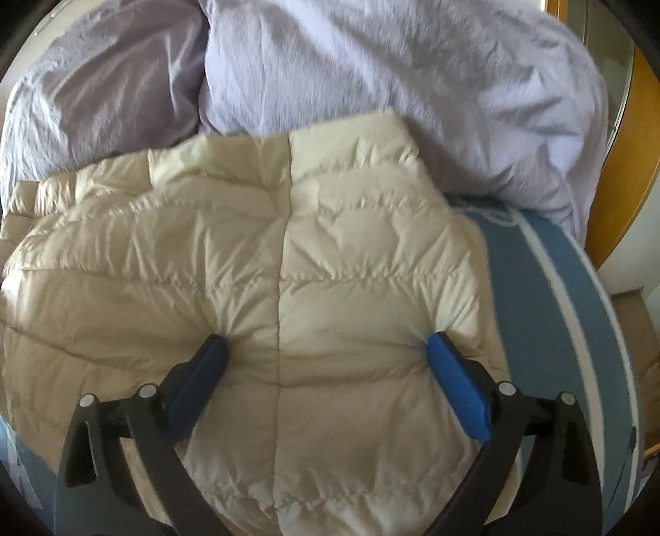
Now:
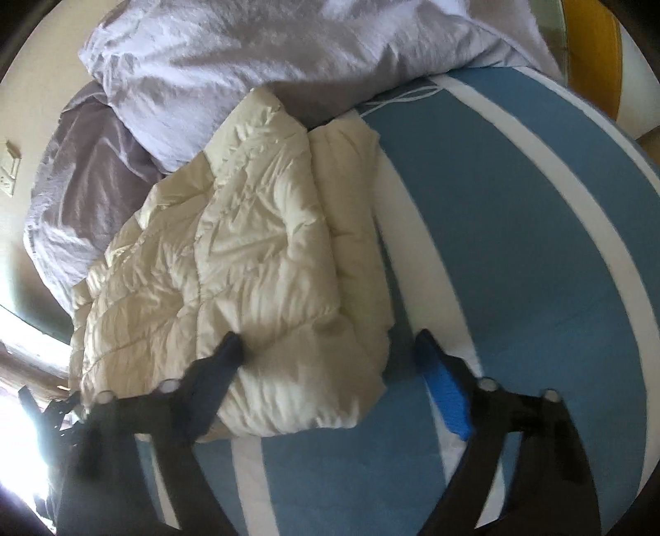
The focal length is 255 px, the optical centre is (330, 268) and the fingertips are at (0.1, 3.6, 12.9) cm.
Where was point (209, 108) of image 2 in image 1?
[333, 95]
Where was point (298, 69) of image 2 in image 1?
[442, 132]
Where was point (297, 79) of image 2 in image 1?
[436, 139]
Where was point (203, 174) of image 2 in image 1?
[279, 166]
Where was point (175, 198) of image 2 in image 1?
[226, 173]
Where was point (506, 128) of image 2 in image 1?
[556, 291]
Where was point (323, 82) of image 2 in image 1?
[451, 158]
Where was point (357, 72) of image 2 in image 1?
[478, 171]
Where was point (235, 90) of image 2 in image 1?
[374, 100]
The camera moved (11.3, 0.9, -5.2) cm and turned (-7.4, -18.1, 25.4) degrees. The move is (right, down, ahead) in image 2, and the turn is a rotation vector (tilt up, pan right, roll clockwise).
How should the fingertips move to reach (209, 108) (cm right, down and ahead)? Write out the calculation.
Same point in image 1: (333, 95)
Lens distortion: too large to triangulate
Depth by eye ≈ 20.6 cm
Right of the camera ≈ -12.7 cm
Down from the camera ≈ -16.9 cm
Offset = (right, down, depth) − fingertips = (-12.7, -16.9, 20.6) − (0.1, 3.6, 12.9) = (-12.8, -20.5, 7.7) cm
Would closing now pinch that exact spot? no
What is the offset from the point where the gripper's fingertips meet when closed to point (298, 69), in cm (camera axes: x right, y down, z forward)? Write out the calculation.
Same point in image 1: (442, 132)
Lens distortion: too large to triangulate
Depth by eye ≈ 18.8 cm
Right of the camera ≈ -3.1 cm
Down from the camera ≈ -19.2 cm
Offset = (right, down, depth) − fingertips = (-3.1, -19.2, 18.8) − (0.1, 3.6, 12.9) = (-3.2, -22.8, 5.9) cm
Would closing now pinch that exact spot? no
